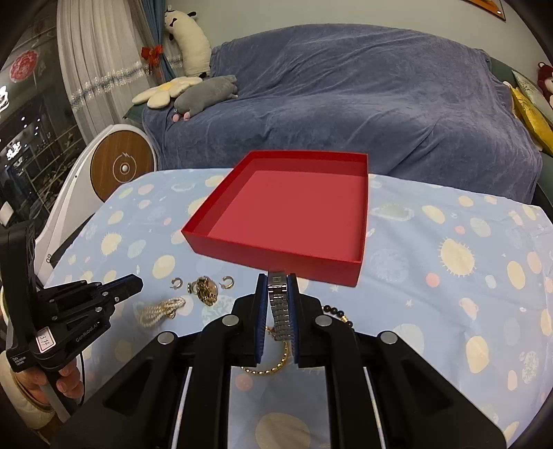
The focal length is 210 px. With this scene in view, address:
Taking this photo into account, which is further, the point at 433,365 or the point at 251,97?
the point at 251,97

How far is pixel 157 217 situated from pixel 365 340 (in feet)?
1.46

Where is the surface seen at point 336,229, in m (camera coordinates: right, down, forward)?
(0.087, 0.008, 0.299)

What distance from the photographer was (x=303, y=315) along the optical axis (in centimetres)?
8.6

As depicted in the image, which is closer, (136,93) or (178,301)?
(178,301)

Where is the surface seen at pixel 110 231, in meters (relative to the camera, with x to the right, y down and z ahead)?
(-0.388, 0.018, 0.387)

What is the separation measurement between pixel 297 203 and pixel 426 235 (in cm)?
21.7

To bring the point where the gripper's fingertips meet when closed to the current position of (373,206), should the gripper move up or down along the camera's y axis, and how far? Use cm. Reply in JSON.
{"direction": "up", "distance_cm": 6.5}

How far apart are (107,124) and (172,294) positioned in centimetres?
156.7

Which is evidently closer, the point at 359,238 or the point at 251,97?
the point at 359,238

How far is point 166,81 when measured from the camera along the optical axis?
1.28m

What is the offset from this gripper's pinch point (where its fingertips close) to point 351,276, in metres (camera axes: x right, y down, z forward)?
(0.080, 0.020, 0.087)

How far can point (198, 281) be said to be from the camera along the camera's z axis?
0.862 ft

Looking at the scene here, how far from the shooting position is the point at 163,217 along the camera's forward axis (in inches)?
15.64

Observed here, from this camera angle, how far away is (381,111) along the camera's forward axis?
26.79 inches

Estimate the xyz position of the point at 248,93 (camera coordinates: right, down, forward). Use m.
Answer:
(-0.179, -0.839, 1.173)

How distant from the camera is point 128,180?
3.256ft

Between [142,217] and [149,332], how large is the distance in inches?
11.56

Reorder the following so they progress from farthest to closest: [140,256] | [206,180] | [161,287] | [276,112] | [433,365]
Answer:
[276,112], [206,180], [140,256], [161,287], [433,365]

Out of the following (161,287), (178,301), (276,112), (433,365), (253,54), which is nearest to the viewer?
(433,365)

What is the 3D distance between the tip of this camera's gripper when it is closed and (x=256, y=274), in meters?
0.15

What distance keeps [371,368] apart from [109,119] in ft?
5.89

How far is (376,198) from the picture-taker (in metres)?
0.33

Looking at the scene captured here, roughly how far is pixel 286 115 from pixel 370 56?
665mm

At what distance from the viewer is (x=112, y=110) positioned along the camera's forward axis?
3.416ft

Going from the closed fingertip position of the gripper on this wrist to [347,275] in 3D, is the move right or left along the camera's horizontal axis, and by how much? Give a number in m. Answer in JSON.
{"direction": "right", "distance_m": 0.075}

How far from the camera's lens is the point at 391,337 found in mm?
63
